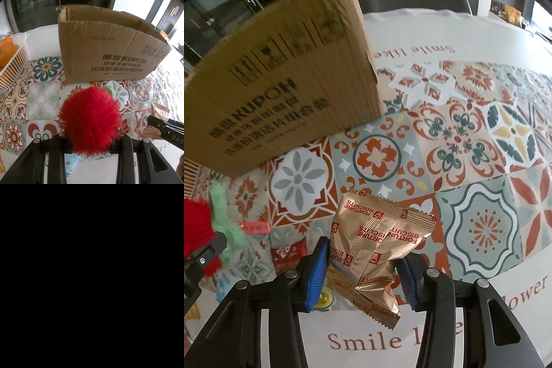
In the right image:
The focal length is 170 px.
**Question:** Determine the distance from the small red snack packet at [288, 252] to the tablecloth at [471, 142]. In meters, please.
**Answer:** The distance is about 0.223 meters.

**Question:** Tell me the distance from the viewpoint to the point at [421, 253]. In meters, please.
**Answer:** The depth is 0.145 meters.

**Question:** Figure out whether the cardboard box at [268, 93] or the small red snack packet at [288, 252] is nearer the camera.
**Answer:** The cardboard box is closer.

